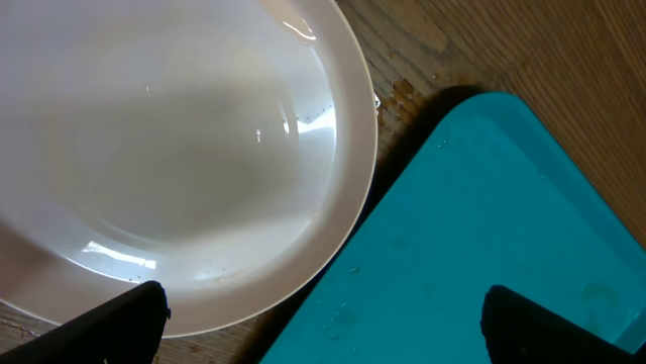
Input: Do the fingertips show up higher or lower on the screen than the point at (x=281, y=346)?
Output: The fingertips are higher in the image.
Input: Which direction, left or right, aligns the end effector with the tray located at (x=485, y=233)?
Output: My answer: right.
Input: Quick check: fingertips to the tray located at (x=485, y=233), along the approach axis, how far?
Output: About 139mm, forward only.
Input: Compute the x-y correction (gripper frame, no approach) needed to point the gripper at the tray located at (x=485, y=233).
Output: It's 124mm right and 73mm down in the gripper's frame.
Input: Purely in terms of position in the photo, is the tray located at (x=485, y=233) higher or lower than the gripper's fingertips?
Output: In the photo, the tray located at (x=485, y=233) appears higher than the gripper's fingertips.
